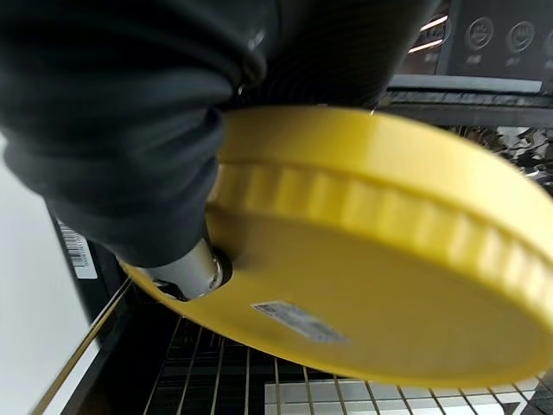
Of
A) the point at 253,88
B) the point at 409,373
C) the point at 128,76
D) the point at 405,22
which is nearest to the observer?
the point at 128,76

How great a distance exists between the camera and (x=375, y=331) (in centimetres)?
14.6

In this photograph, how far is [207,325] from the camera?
0.181 metres

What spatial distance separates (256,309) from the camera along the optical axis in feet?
0.529

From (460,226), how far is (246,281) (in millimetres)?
91

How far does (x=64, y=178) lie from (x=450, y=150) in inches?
3.81

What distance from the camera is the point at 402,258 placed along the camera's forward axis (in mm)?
84

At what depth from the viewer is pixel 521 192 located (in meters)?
0.079

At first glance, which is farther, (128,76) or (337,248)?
(337,248)

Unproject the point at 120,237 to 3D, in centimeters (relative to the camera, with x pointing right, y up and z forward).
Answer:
(-3.2, -0.4, 6.1)

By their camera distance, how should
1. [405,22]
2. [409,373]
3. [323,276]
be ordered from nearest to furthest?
[405,22] < [323,276] < [409,373]

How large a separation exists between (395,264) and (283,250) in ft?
0.120

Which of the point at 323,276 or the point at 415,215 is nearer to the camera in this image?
the point at 415,215

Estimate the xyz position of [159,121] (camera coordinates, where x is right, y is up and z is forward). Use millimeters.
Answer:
(-18, 17, 47)

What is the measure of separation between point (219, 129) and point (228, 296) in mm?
113

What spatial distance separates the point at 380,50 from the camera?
6.8cm

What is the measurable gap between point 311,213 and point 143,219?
4.2cm

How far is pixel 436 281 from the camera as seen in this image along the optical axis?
3.51 inches

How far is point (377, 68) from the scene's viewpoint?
0.246ft

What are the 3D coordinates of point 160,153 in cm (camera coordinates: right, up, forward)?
(-1.9, 1.3, 5.0)

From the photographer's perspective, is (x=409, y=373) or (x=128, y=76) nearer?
(x=128, y=76)

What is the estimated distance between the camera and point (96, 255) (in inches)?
7.24
